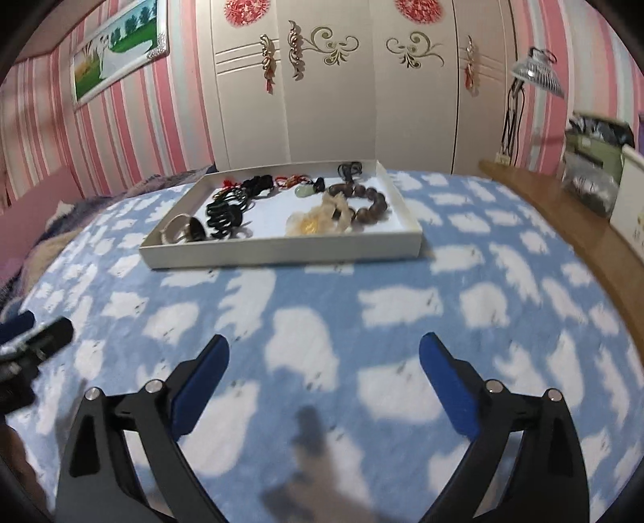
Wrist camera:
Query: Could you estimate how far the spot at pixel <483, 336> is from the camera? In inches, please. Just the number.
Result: 6.6
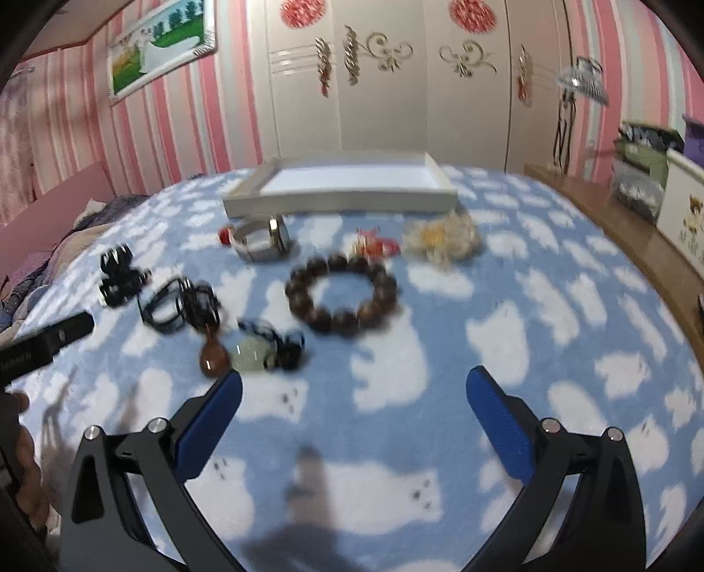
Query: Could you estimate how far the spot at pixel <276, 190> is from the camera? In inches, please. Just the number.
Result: 17.0
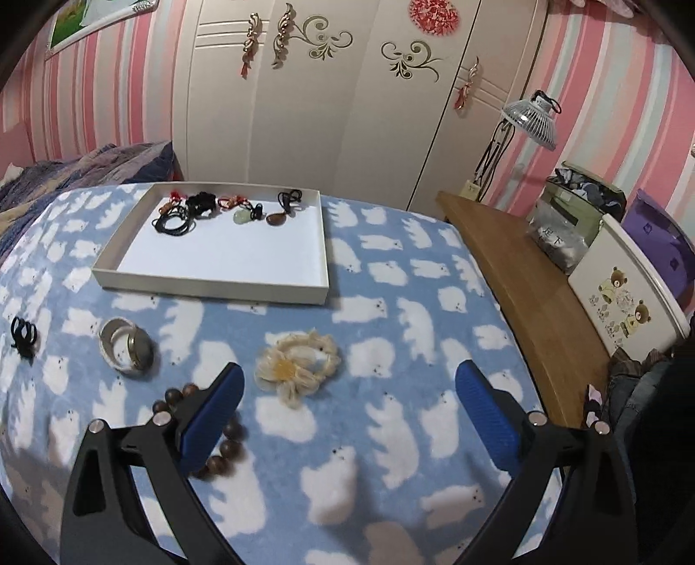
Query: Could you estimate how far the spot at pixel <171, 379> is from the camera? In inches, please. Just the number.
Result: 8.5
